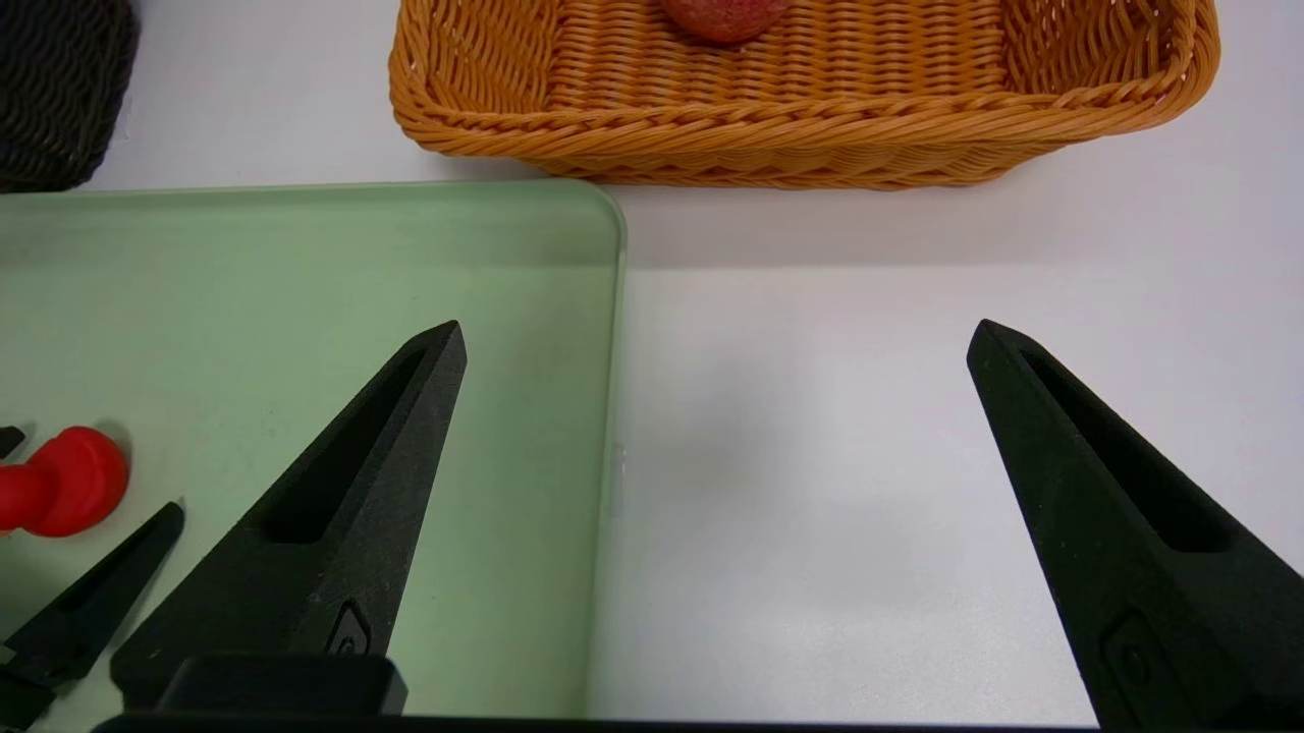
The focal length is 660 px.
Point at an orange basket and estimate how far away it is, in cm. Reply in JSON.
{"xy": [667, 125], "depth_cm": 23.9}
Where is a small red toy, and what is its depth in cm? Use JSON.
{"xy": [61, 492], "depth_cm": 28.9}
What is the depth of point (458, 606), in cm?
27.8
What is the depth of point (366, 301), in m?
0.329
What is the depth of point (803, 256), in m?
0.311
